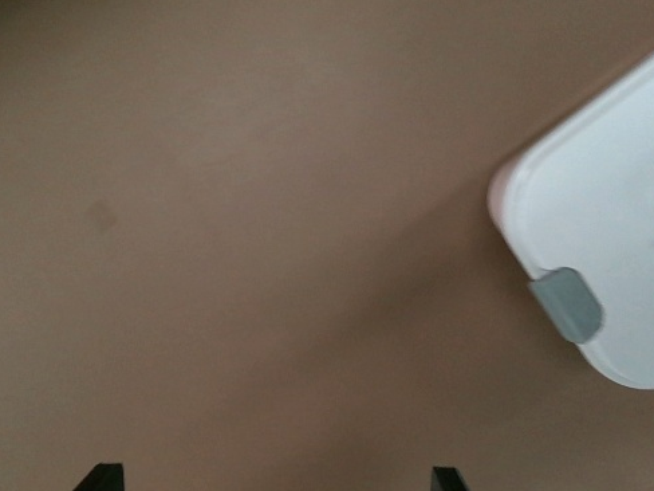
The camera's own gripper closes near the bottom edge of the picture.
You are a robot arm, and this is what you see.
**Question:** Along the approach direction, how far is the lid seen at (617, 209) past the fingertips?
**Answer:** 10 in

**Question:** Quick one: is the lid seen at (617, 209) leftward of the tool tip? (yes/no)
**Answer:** no

